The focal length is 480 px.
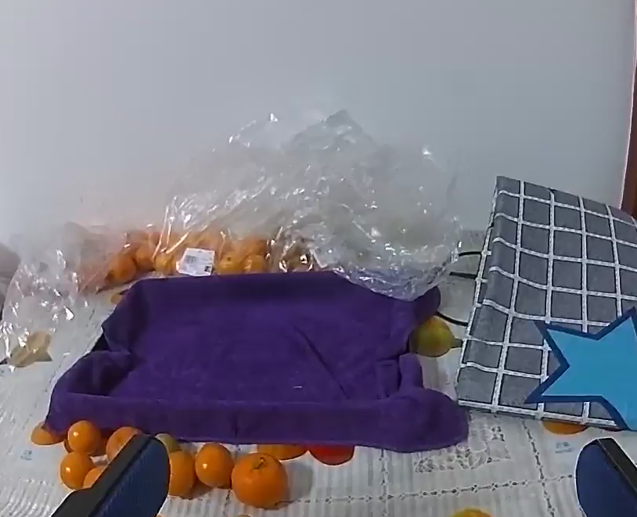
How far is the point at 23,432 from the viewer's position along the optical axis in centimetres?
41.2

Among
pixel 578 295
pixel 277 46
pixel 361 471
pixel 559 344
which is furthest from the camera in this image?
pixel 277 46

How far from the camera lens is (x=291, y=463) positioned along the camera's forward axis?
0.366 m

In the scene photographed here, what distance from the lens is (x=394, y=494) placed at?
0.325m

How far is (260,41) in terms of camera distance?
1.990ft

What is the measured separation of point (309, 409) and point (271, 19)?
49.8 centimetres

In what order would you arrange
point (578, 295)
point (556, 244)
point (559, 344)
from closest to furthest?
1. point (559, 344)
2. point (578, 295)
3. point (556, 244)

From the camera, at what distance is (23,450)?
15.40 inches

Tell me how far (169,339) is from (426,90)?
1.507 ft

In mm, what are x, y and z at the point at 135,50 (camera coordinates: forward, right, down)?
(618, -269, -303)

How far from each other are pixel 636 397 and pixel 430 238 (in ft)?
0.908

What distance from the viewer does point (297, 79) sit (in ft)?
2.065

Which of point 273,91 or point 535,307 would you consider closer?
point 535,307

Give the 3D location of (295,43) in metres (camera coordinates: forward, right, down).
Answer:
(0.607, -0.037, -0.291)

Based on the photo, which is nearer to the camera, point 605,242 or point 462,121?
point 605,242

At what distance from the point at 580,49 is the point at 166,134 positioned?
608mm

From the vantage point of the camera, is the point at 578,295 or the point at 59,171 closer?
the point at 578,295

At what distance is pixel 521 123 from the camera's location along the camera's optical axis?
2.064ft

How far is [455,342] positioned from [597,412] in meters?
0.171

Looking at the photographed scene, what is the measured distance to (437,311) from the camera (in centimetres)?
51.9

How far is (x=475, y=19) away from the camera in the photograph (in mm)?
568

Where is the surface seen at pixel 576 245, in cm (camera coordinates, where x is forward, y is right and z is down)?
(49.5, 29.2, -2.0)

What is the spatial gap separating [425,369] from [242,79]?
0.454 m
